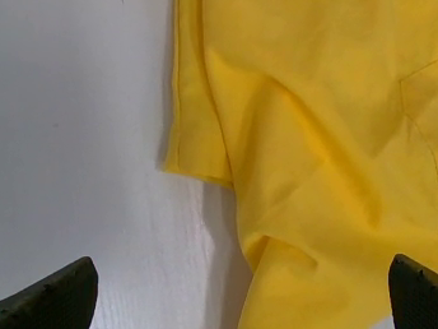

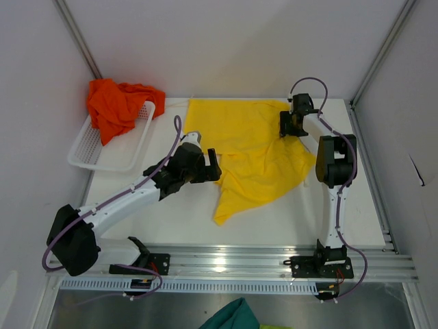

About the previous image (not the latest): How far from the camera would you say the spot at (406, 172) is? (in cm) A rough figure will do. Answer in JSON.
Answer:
{"estimate_cm": 29}
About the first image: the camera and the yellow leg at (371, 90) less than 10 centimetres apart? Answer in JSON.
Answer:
{"estimate": false}
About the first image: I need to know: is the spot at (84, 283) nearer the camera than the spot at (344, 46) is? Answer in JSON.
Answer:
{"estimate": true}
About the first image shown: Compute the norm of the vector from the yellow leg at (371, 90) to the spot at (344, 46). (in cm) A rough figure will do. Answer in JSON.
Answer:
{"estimate_cm": 3}
